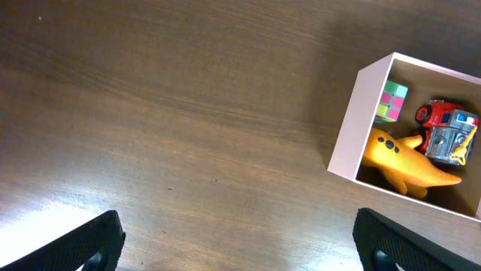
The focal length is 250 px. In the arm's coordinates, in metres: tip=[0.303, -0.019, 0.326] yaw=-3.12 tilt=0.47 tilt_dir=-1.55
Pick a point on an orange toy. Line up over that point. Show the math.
Orange toy: pixel (409, 172)
Where the gripper would land: (240, 158)
Gap right in the picture ~ 0.257 m
Gap up in the picture ~ -0.016 m
Picture right, in the arm's axes = (cos(yaw), sin(yaw)) = (cos(-3.12), sin(-3.12)) = (-1.000, -0.022)
Picture up, in the arm's axes = (-sin(yaw), cos(yaw)) = (0.022, -1.000)
Move = gap right * picture right + gap up * picture up = 0.257 * (-1.000, -0.022) + (-0.016) * (0.022, -1.000) = (-0.257, 0.010) m
New position = tip + move = (0.303, -0.019) + (-0.257, 0.010) = (0.046, -0.009) m
Distance to move = sqrt((-0.257)**2 + 0.010**2) = 0.257 m
Already lined up (within 0.02 m)? 0.257 >= 0.02, so no
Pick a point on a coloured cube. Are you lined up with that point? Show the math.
Coloured cube: pixel (393, 96)
Where the gripper would land: (240, 158)
Gap right in the picture ~ 0.236 m
Gap up in the picture ~ 0.101 m
Picture right, in the arm's axes = (cos(yaw), sin(yaw)) = (cos(-3.12), sin(-3.12)) = (-1.000, -0.022)
Picture up, in the arm's axes = (-sin(yaw), cos(yaw)) = (0.022, -1.000)
Move = gap right * picture right + gap up * picture up = 0.236 * (-1.000, -0.022) + 0.101 * (0.022, -1.000) = (-0.234, -0.106) m
New position = tip + move = (0.303, -0.019) + (-0.234, -0.106) = (0.069, -0.125) m
Distance to move = sqrt((-0.234)**2 + (-0.106)**2) = 0.257 m
Lined up (within 0.02 m)? 0.257 >= 0.02, so no
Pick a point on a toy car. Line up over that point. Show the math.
Toy car: pixel (448, 123)
Where the gripper would land: (240, 158)
Gap right in the picture ~ 0.316 m
Gap up in the picture ~ 0.060 m
Picture right, in the arm's axes = (cos(yaw), sin(yaw)) = (cos(-3.12), sin(-3.12)) = (-1.000, -0.022)
Picture up, in the arm's axes = (-sin(yaw), cos(yaw)) = (0.022, -1.000)
Move = gap right * picture right + gap up * picture up = 0.316 * (-1.000, -0.022) + 0.060 * (0.022, -1.000) = (-0.315, -0.067) m
New position = tip + move = (0.303, -0.019) + (-0.315, -0.067) = (-0.012, -0.086) m
Distance to move = sqrt((-0.315)**2 + (-0.067)**2) = 0.322 m
Already lined up (within 0.02 m)? 0.322 >= 0.02, so no
